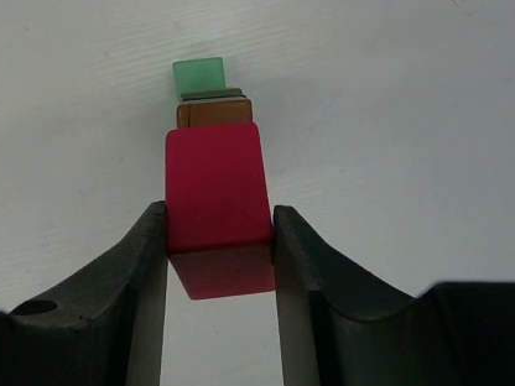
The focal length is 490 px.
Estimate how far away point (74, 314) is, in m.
0.067
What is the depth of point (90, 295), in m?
0.079
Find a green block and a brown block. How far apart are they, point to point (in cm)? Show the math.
Green block: at (199, 74), depth ≈ 28.9 cm
Brown block: at (214, 110), depth ≈ 18.6 cm
Offset in the image plane ≈ 3.1 cm
Depth offset = 28.9 − 18.6 = 10.3 cm
Straight-line distance = √(offset in the image plane² + depth offset²) = √(3.1² + 10.3²) = 10.8 cm
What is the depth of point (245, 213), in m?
0.138
